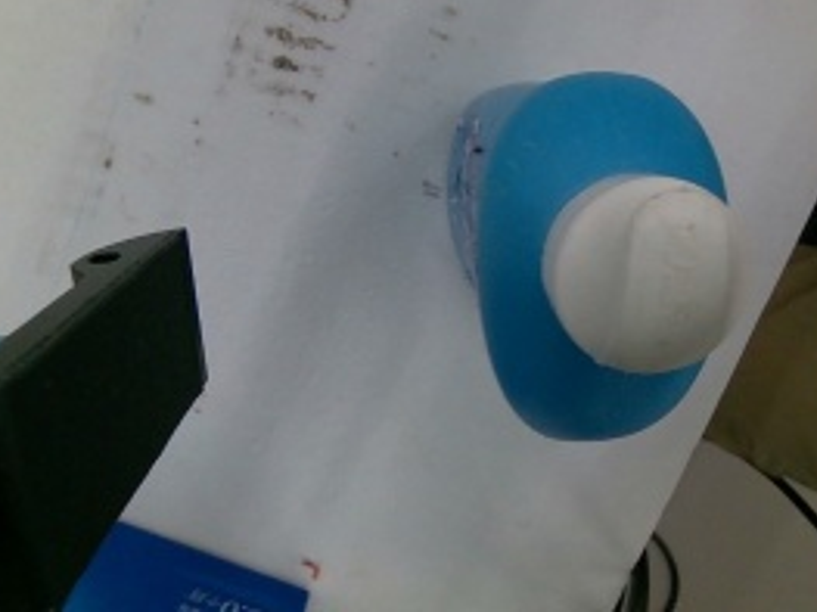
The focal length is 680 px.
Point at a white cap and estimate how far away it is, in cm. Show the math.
Position in the image: (635, 253)
Endpoints: (638, 178), (638, 371)
Span in the image = 371 - 178 = 193 px
Physical span ≈ 3.1 cm
Distance = focal length · physical span / span in the image = 680 · 3.1 / 193 = 10.9 cm
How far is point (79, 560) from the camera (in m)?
0.071
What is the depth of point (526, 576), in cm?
32.7
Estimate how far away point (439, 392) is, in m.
0.308
